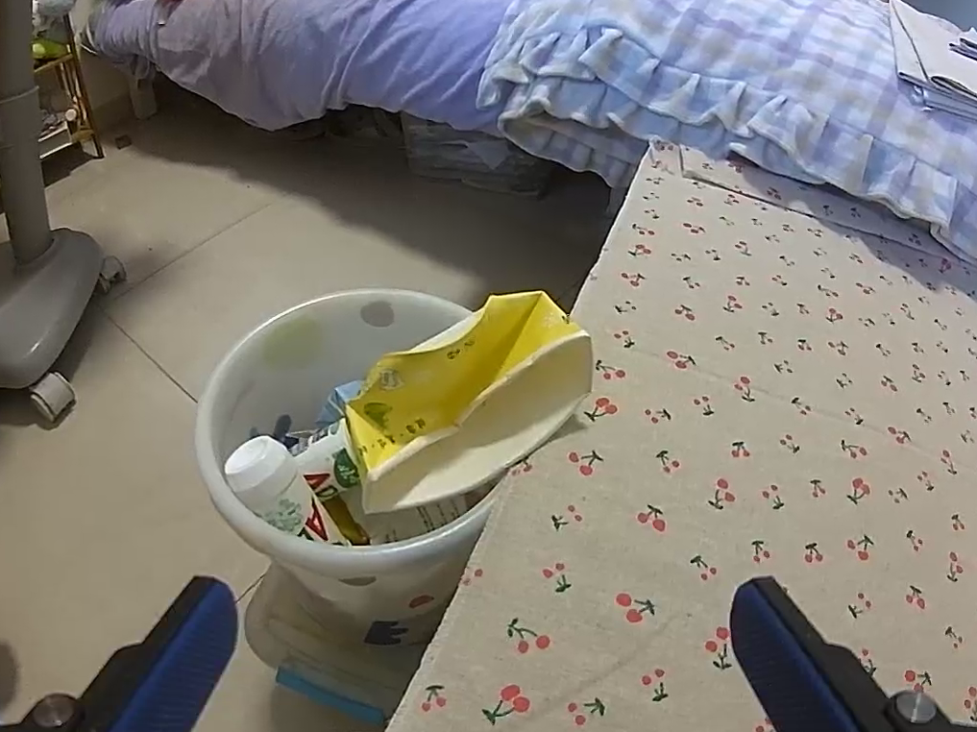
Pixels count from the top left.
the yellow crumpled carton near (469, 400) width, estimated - 7.3 centimeters.
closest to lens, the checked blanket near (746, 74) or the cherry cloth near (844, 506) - The cherry cloth.
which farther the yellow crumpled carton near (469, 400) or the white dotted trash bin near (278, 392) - The white dotted trash bin.
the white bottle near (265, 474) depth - 28.3 centimeters.
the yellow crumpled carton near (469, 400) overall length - 12.4 centimeters.
